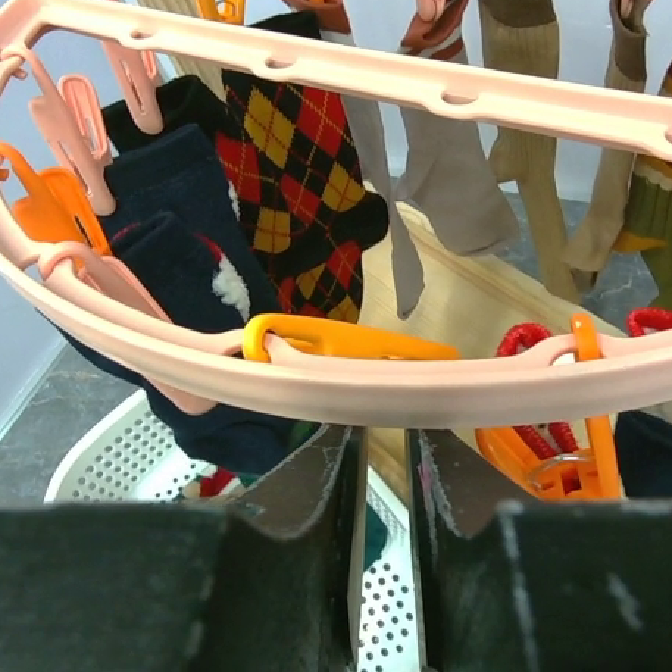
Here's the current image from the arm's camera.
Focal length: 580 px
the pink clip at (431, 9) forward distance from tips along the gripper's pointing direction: 27.4 centimeters.
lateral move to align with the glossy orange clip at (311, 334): 1.7 centimeters left.
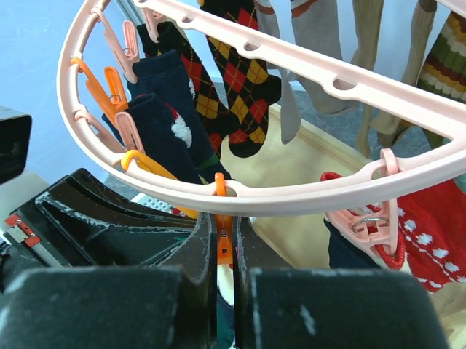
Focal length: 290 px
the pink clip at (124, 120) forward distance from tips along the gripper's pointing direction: 6.4 centimeters.
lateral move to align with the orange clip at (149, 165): 4.2 centimeters left.
